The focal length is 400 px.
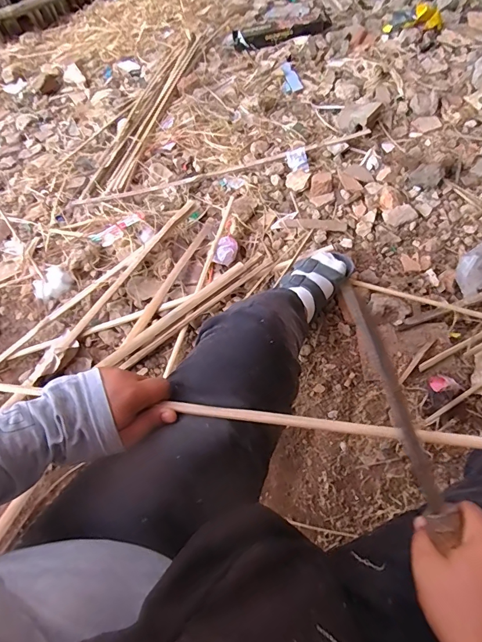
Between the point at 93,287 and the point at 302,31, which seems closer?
the point at 93,287

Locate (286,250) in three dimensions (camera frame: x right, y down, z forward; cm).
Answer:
(11.5, -17.8, 99.8)

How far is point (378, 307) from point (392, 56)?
1123 millimetres

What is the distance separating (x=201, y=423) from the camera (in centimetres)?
41.4

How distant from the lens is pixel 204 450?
403mm

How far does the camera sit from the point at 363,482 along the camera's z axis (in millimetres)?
735

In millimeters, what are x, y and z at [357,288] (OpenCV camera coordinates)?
(263, -73, 895)

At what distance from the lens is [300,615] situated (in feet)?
1.025

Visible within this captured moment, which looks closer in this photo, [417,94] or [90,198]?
[90,198]

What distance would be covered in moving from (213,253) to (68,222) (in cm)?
49.1

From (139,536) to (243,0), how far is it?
6.869 ft

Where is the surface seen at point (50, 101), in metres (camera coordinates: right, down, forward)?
(-0.723, -0.831, 1.500)

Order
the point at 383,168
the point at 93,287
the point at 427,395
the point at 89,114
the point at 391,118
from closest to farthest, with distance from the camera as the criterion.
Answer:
the point at 427,395 → the point at 93,287 → the point at 383,168 → the point at 391,118 → the point at 89,114

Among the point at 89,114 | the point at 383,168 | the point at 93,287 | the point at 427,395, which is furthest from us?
the point at 89,114

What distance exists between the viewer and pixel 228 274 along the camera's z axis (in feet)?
2.971

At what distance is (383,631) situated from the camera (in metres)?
0.382

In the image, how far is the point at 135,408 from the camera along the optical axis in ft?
1.333

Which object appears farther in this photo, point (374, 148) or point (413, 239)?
point (374, 148)

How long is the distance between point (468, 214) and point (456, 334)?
0.376 meters

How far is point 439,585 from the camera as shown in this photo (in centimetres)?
30.7

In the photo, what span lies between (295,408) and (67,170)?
3.232ft

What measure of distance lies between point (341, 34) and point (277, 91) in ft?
1.422

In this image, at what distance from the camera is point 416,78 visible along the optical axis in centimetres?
134.5
